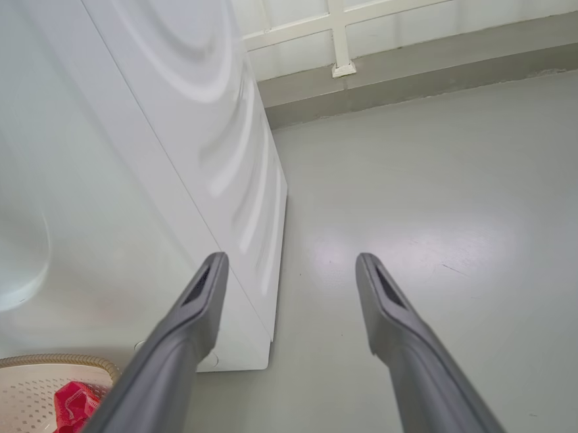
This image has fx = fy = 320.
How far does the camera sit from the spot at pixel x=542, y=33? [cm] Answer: 95.0
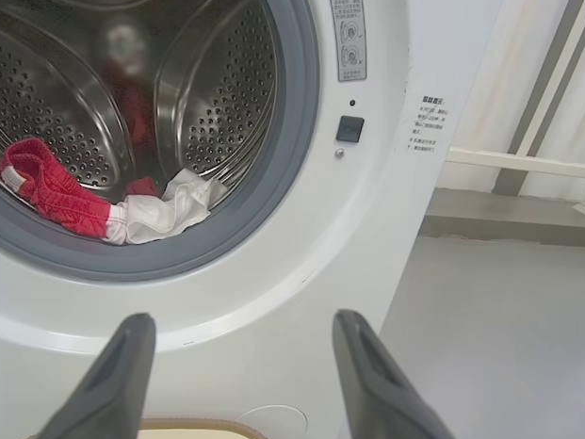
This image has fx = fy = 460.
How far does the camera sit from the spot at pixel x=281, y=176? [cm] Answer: 42.7
